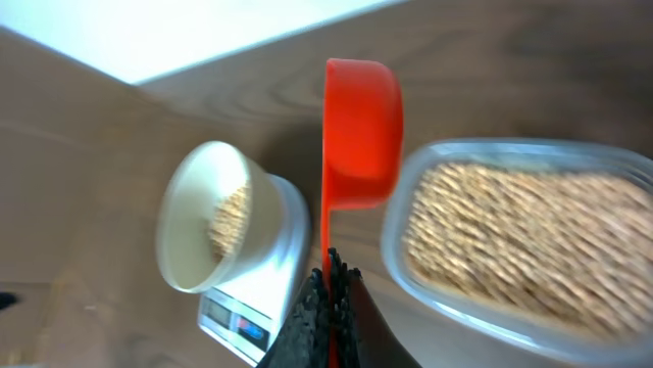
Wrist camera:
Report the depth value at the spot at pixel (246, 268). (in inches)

13.7 inches.

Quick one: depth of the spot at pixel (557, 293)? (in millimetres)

197 millimetres.

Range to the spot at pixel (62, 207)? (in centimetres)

89.5 centimetres.

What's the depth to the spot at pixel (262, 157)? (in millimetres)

488 millimetres.

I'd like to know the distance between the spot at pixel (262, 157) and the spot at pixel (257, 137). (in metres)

0.040 metres.

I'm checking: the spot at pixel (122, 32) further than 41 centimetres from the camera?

Yes.

